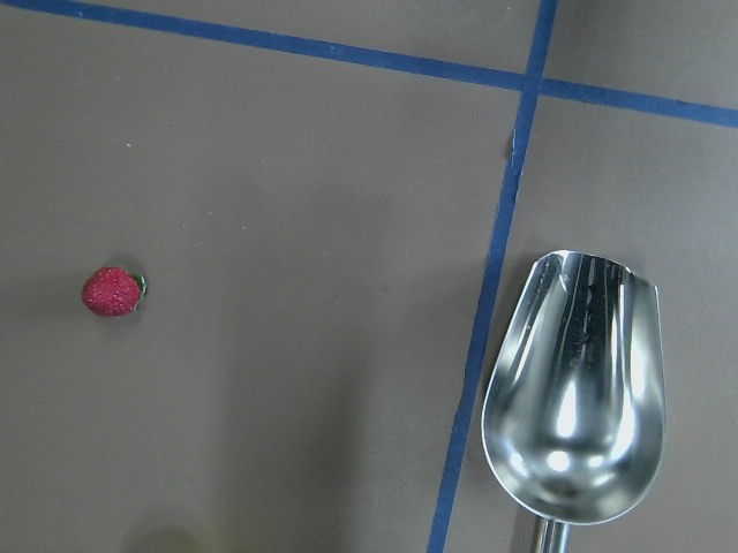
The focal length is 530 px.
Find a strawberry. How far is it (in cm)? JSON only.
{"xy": [113, 293], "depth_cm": 31.6}
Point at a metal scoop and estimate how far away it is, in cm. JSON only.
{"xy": [572, 414], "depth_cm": 30.4}
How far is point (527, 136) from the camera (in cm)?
31.8
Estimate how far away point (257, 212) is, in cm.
33.3
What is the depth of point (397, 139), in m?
0.33
